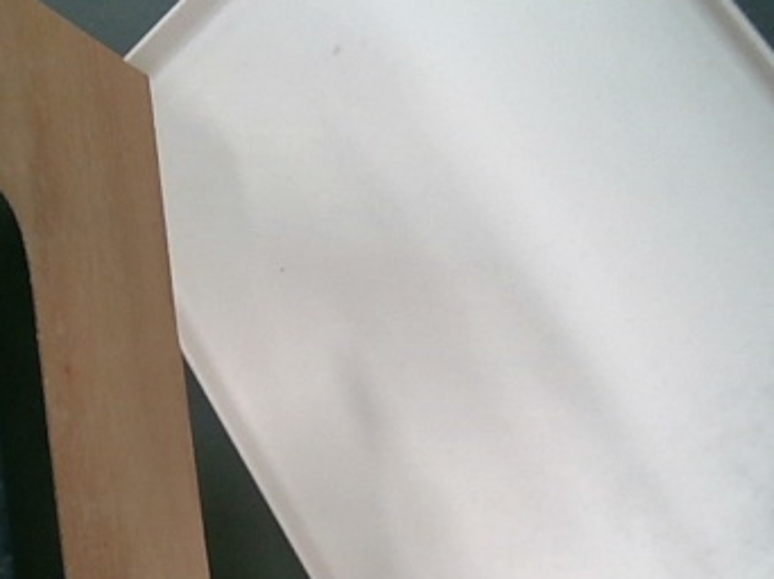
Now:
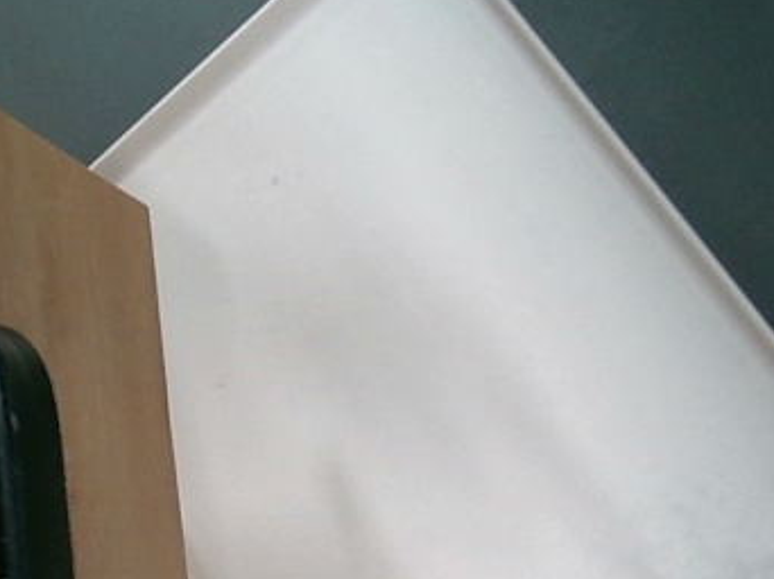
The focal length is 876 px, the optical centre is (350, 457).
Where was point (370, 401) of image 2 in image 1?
[440, 282]
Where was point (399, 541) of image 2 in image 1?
[471, 428]
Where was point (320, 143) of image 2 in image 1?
[387, 5]
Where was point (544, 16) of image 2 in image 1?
out of view
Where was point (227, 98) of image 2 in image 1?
out of view
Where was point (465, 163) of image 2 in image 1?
[545, 21]
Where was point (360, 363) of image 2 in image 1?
[430, 241]
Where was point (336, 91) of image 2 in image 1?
out of view
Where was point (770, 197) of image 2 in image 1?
out of view
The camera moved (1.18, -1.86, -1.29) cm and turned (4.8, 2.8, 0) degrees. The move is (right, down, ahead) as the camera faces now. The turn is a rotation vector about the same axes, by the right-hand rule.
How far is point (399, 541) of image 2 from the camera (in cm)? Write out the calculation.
Same point in image 1: (471, 428)
Lens distortion: small
With the camera's turn undone = (471, 428) rotated by (-4.8, -2.8, 0) degrees = (428, 501)
Parallax in y = 501 − 541 = -40 px
Pixels from centre = 501 − 457 = 44 px
Depth = (focal length × move down − pixels from centre × move ahead) ÷ parallax = (876 × (-1.86) − 44 × (-1.29)) ÷ (-40) = (-1629.36 − (-56.76)) ÷ (-40) = -1572.6 ÷ (-40) = 39.3 cm
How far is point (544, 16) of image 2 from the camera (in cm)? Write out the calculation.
Same point in image 1: out of view, so can't triangulate
Depth by eye ≈ 38.0 cm
